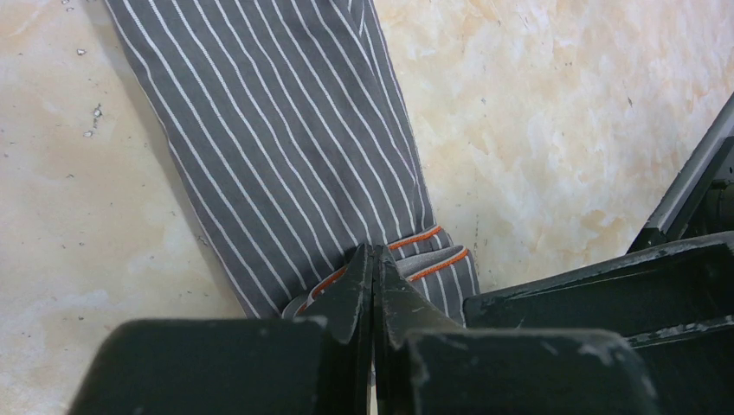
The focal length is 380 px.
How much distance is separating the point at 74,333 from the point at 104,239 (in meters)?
0.030

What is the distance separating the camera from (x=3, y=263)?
0.351ft

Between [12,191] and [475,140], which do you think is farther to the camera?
[475,140]

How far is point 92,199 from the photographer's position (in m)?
0.118

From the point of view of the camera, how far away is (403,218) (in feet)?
0.527

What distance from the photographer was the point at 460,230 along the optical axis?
0.194 meters

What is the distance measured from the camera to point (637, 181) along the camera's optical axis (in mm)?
286

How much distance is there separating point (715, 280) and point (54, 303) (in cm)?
19.9

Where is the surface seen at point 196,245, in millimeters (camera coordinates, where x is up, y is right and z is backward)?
(-13, -63, -132)

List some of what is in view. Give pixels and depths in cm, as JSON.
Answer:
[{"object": "grey striped underwear", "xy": [286, 130], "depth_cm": 14.4}]

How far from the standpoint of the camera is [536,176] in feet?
0.741

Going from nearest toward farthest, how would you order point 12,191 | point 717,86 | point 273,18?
point 12,191
point 273,18
point 717,86

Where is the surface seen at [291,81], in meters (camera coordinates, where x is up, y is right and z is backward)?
(0.049, -0.032, -0.146)

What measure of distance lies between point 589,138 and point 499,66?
9.3cm

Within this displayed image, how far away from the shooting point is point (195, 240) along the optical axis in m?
0.132

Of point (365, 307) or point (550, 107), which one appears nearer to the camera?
point (365, 307)

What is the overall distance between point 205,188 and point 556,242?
0.204 m

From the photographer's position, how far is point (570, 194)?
0.795 ft
